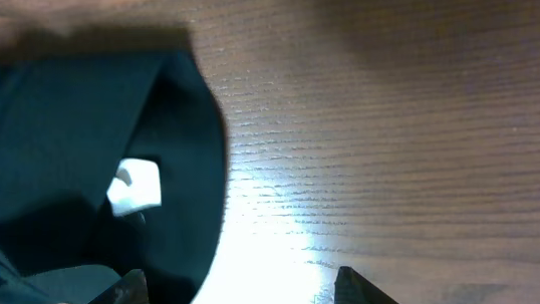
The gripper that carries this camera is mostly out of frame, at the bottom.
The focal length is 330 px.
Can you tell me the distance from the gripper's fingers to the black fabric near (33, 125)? My estimate: 0.179m.
